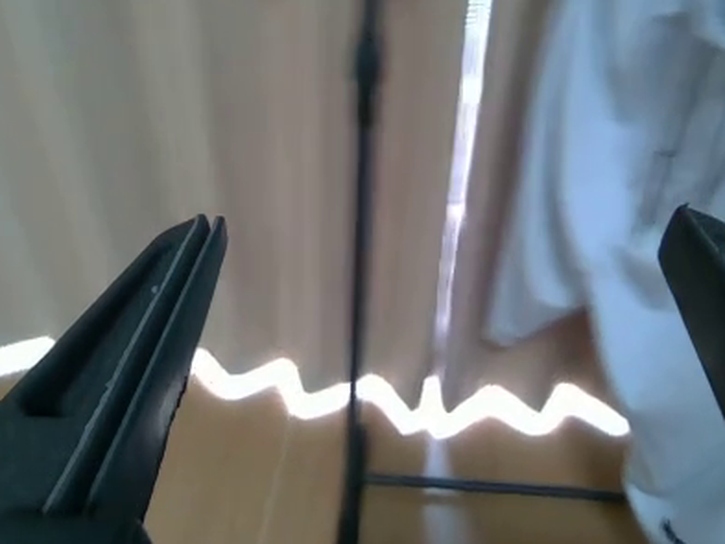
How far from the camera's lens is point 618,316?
54.2 centimetres

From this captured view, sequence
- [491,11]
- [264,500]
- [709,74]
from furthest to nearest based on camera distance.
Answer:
[264,500]
[491,11]
[709,74]

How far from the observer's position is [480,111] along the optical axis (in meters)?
0.652

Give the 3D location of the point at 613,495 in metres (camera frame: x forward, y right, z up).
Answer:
(0.843, 0.363, -0.323)

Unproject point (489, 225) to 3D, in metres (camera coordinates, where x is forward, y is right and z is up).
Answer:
(0.735, 0.159, 0.058)

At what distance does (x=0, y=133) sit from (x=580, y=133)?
687 millimetres

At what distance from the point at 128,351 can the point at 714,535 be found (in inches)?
24.18

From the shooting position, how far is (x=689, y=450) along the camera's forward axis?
0.521m

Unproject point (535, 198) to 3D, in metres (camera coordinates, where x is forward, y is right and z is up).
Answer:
(0.583, 0.173, 0.074)

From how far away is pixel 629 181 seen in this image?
1.645ft

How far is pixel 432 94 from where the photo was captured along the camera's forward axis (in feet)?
2.163

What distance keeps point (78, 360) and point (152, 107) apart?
0.665 metres

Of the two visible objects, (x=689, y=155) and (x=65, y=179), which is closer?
(x=689, y=155)

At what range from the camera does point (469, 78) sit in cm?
64.1

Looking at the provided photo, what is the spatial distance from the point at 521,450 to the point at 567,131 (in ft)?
1.879

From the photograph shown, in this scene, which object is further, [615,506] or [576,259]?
[615,506]

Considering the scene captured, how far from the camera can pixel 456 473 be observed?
893mm

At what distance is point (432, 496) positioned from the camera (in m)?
0.859

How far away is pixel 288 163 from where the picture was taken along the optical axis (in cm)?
70.5

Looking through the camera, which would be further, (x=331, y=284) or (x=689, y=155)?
(x=331, y=284)

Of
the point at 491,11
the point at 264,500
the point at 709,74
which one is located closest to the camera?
the point at 709,74

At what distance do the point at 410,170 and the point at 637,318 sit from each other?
31.8cm

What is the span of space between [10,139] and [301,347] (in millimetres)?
467
